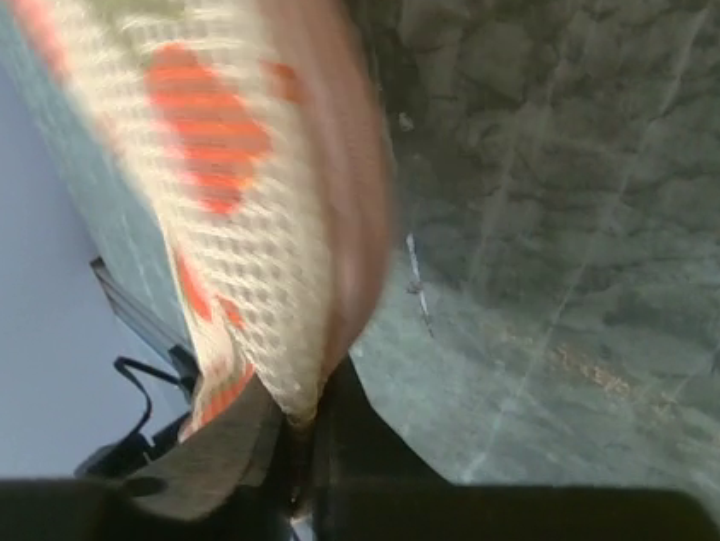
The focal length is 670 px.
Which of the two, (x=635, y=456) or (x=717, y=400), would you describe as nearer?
(x=717, y=400)

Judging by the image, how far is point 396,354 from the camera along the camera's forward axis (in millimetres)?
275

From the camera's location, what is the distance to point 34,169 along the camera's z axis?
0.65 m

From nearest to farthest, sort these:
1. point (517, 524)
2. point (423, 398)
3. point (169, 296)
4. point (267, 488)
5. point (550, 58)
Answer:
point (517, 524) → point (267, 488) → point (550, 58) → point (423, 398) → point (169, 296)

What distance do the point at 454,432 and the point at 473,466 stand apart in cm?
1.7

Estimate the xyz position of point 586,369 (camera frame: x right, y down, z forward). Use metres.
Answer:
(0.063, 0.028, 0.189)

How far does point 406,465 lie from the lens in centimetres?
8.2

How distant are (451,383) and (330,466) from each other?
0.576 feet

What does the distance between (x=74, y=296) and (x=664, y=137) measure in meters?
0.70

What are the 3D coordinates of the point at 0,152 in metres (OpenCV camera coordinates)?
(-0.344, -0.113, 0.625)

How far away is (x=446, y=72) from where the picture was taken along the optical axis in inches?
6.76

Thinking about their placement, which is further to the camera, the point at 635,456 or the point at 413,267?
the point at 413,267

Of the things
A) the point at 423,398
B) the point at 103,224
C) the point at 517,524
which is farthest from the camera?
the point at 103,224

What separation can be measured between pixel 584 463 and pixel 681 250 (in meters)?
0.09

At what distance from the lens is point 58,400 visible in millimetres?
745

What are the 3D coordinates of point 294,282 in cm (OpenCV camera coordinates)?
(-1.0, 0.2, 9.9)

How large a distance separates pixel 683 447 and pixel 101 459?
42.3 centimetres

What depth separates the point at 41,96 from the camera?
0.52 m

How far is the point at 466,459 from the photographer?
27.6 cm

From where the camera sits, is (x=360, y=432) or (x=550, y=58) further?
(x=550, y=58)

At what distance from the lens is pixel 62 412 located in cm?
75.1

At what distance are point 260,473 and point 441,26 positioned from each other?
4.87 inches

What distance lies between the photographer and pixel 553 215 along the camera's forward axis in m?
0.17
